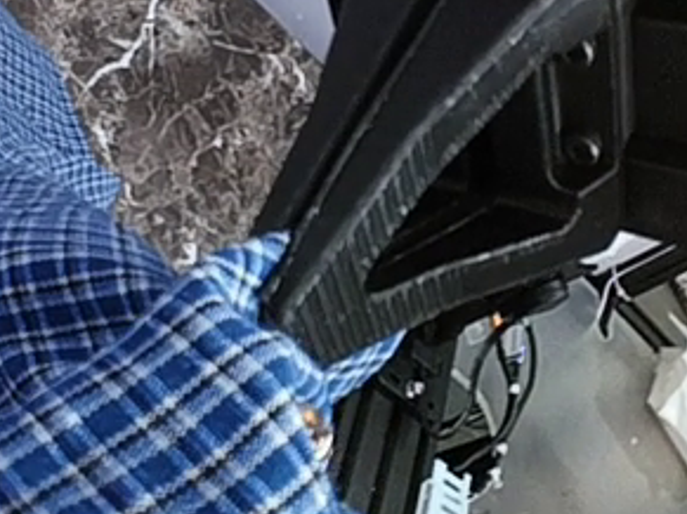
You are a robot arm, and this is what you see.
Q: From the surface at x=489, y=451, how far is the surface at x=24, y=10?
[A] 46.0 cm
[B] 68.1 cm
[C] 31.1 cm
A: [A] 46.0 cm
Q: From the surface at x=662, y=17, how far is the surface at x=468, y=510?
[A] 49.8 cm
[B] 104.5 cm
A: [A] 49.8 cm
Q: From the surface at x=513, y=251, how far is the surface at x=607, y=154?
A: 2.7 cm
